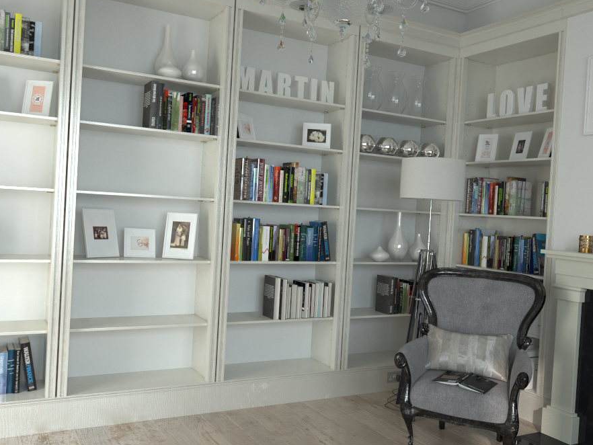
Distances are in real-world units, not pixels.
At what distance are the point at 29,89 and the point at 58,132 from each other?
38cm

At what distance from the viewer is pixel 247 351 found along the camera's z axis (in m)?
4.41

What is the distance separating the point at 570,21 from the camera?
3.89 metres

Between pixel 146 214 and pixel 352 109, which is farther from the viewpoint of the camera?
pixel 352 109

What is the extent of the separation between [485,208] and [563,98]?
3.43ft

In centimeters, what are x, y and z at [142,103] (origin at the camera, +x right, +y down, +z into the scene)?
(-102, -79, 396)

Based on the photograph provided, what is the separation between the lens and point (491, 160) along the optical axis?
463cm

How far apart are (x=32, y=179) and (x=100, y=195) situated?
415 mm

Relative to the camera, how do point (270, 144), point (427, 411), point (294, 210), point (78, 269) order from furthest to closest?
point (294, 210), point (270, 144), point (78, 269), point (427, 411)

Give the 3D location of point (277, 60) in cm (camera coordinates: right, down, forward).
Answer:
(-14, -121, 442)

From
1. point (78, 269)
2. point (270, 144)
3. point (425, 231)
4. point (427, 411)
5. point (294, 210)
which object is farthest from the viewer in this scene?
point (425, 231)

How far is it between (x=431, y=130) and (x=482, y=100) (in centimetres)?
46

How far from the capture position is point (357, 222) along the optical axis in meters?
4.83

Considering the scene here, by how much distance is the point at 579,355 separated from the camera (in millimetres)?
3618

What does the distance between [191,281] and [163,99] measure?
50.1 inches

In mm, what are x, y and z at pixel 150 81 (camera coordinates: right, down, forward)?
(-903, -870, 3679)

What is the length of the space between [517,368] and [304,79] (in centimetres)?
239

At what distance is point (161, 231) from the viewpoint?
4.06 metres

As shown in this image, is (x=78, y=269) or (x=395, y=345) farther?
(x=395, y=345)

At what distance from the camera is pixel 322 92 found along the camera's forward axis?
4366mm

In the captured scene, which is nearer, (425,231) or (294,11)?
(294,11)

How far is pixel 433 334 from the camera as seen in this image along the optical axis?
12.1ft

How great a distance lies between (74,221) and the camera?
343 cm
